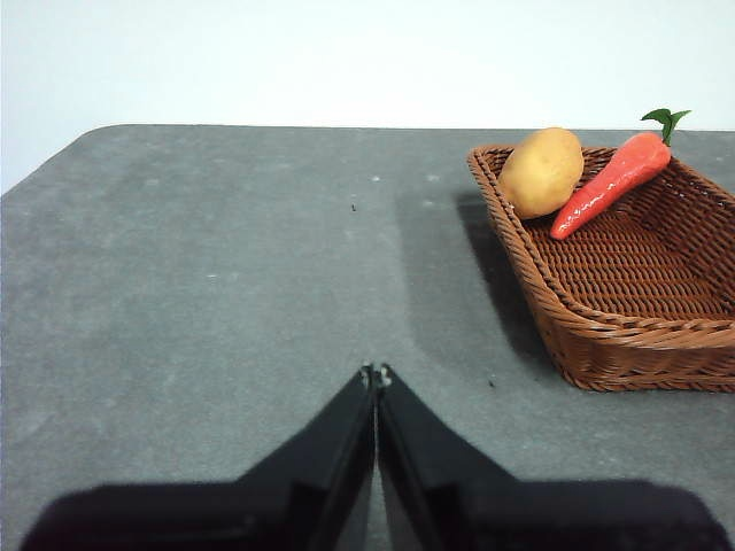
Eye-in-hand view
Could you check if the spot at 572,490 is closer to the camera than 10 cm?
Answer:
yes
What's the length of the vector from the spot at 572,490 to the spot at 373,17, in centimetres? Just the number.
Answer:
71.7
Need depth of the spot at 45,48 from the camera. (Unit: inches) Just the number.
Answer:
26.2
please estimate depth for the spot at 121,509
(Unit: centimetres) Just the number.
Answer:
5.3
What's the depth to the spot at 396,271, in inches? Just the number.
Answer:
16.5
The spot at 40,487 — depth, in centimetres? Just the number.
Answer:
24.3
